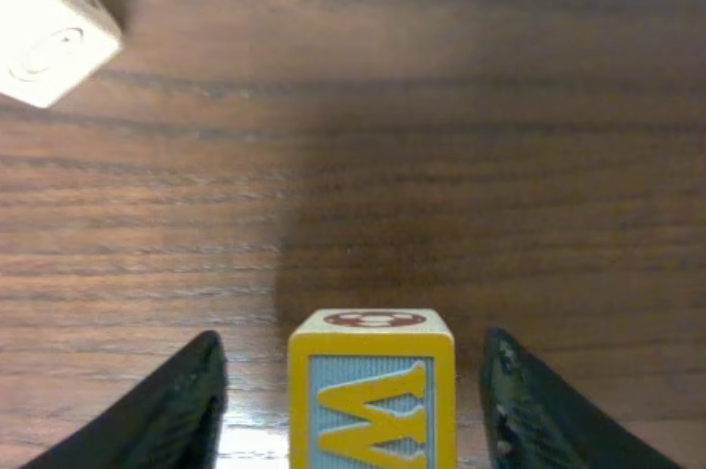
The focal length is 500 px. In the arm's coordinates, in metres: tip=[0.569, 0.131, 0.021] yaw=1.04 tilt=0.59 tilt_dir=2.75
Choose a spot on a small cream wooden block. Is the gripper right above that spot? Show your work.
Small cream wooden block: pixel (373, 400)
Where the gripper would land: (341, 373)
Offset right in the picture ≈ 0.006 m
Offset up in the picture ≈ -0.002 m
Picture right, in the arm's axes = (cos(yaw), sin(yaw)) = (cos(1.04), sin(1.04)) = (0.506, 0.862)
Picture up, in the arm's axes = (-sin(yaw), cos(yaw)) = (-0.862, 0.506)
Move = offset right * picture right + offset up * picture up = 0.006 * (0.506, 0.862) + (-0.002) * (-0.862, 0.506) = (0.005, 0.004) m
Target = tip + move = (0.569, 0.131) + (0.005, 0.004) = (0.574, 0.135) m
Distance to move = sqrt(0.005^2 + 0.004^2) = 0.006 m
Lined up (within 0.02 m)? 0.006 < 0.02, so yes
